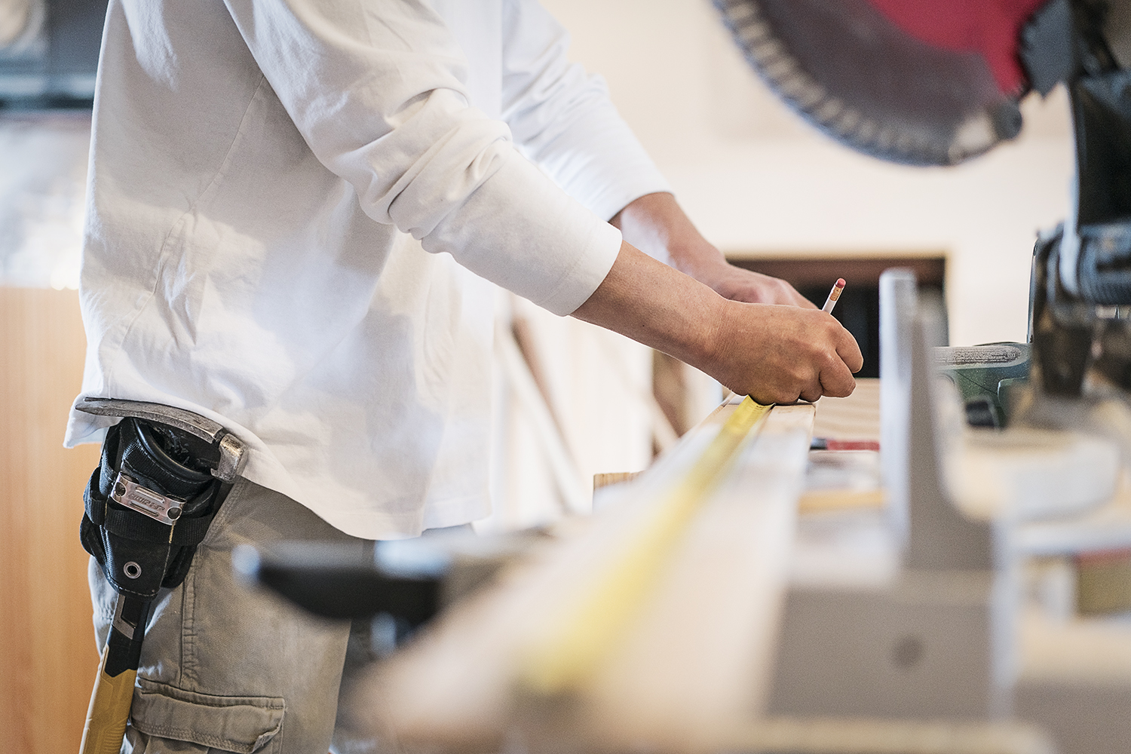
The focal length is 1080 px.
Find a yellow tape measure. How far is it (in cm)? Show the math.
Position in the image: (633, 568)
Edge pixels: (540, 691), (758, 403)
Size in pixels = √((758 - 540)² + (691 - 403)²) = 361 px
Real size ≈ 21.0 cm
Distance = focal length × real size / size in pixels = 1080 × 21.0 / 361 = 62.8 cm
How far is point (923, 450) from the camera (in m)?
0.72
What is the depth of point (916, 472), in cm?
71.5
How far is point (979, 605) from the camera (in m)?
0.63
